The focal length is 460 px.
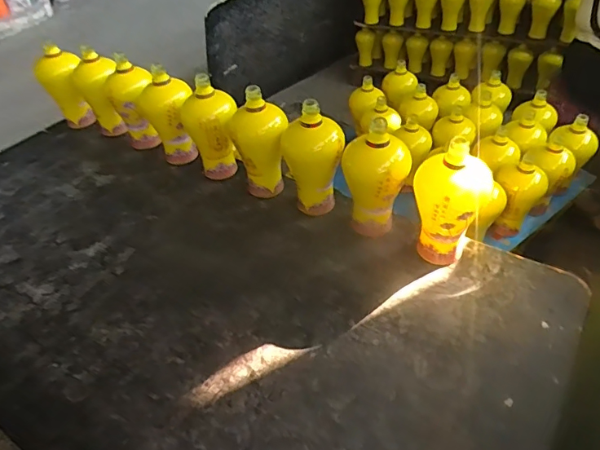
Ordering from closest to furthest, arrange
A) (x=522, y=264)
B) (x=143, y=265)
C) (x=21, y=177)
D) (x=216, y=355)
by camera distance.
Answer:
(x=216, y=355) → (x=522, y=264) → (x=143, y=265) → (x=21, y=177)

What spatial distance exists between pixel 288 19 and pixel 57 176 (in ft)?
5.328

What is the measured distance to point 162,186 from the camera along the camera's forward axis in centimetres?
102.0

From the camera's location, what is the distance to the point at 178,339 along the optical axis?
2.304 ft

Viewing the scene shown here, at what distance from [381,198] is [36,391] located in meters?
0.587

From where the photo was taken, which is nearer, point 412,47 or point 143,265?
point 143,265

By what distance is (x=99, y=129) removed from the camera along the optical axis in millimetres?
1153

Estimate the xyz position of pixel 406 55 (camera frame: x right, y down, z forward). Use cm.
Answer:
(57.6, -91.6, 246.8)

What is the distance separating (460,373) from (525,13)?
202.6 centimetres

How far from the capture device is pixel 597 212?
1616 millimetres

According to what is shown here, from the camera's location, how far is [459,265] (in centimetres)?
76.2

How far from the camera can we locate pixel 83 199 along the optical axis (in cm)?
98.2

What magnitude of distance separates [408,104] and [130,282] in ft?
3.022

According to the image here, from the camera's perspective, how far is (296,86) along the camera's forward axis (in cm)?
255.5

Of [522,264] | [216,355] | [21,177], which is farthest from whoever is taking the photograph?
[21,177]

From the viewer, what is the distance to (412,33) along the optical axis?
2360mm

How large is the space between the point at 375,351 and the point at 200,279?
32.8cm

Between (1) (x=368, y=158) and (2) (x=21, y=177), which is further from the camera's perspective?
(2) (x=21, y=177)

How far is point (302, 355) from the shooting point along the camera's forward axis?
66.7 cm

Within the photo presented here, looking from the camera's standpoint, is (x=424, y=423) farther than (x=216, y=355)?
No

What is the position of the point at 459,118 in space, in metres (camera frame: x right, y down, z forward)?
(0.421, -0.281, 1.203)

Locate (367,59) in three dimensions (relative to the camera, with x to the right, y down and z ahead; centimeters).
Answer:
(37.4, -91.8, 253.3)

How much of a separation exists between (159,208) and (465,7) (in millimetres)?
1908
